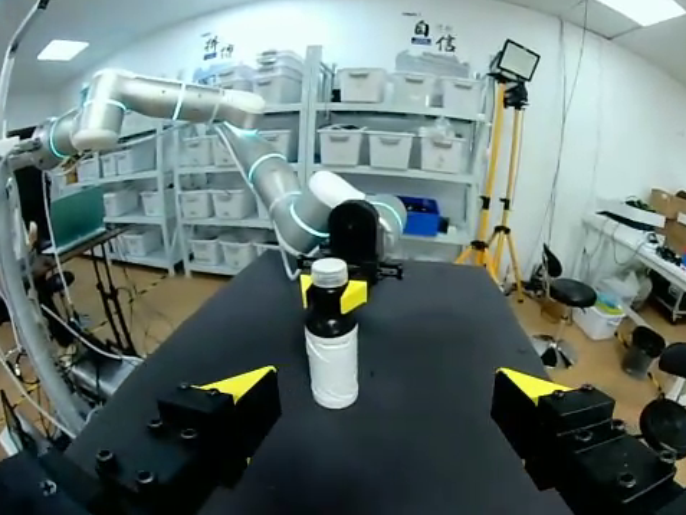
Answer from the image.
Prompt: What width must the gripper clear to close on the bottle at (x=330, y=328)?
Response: About 6.0 cm

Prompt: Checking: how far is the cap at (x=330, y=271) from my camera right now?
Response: About 31.9 cm

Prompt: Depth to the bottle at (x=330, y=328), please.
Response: About 32.9 cm

